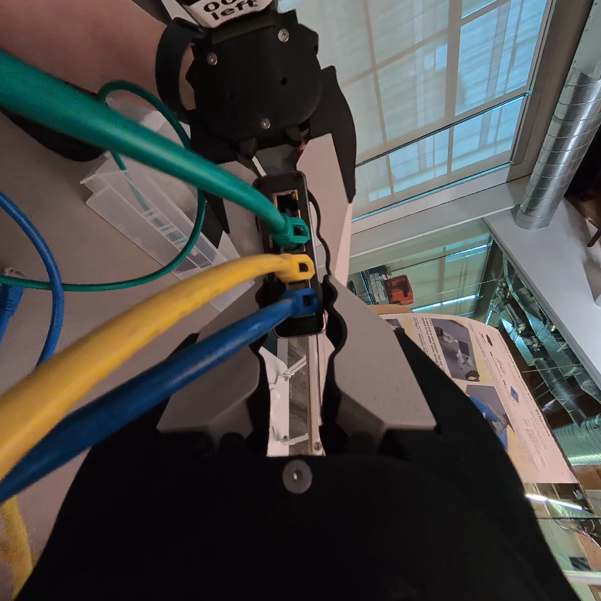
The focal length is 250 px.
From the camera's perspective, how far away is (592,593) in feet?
12.217

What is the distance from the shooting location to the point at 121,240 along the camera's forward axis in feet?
1.053

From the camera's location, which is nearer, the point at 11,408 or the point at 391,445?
the point at 11,408

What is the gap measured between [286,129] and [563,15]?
3515 mm

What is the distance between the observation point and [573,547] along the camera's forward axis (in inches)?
118.02

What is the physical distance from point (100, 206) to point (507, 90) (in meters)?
3.673

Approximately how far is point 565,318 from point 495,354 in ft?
8.764

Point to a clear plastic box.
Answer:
(146, 208)

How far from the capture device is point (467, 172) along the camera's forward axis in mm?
3097

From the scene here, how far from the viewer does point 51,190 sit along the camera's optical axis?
261 millimetres

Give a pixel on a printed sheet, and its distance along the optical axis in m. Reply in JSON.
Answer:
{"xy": [471, 374], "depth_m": 0.452}

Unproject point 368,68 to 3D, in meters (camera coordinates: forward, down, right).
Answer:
(2.270, -2.093, 0.610)

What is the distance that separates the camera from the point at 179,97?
0.210 m

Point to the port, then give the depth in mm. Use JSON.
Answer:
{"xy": [286, 201], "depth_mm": 128}

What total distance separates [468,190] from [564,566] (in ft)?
14.886

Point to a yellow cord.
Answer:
[162,309]

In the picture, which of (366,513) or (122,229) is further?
(122,229)

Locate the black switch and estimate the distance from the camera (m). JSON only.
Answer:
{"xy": [286, 182], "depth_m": 0.127}

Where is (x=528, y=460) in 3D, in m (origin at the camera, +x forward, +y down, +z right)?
(0.381, 0.242, 0.345)

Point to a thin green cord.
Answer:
(180, 258)

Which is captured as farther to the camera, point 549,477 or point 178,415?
point 549,477

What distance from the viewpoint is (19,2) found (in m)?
0.198

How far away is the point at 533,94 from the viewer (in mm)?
2404
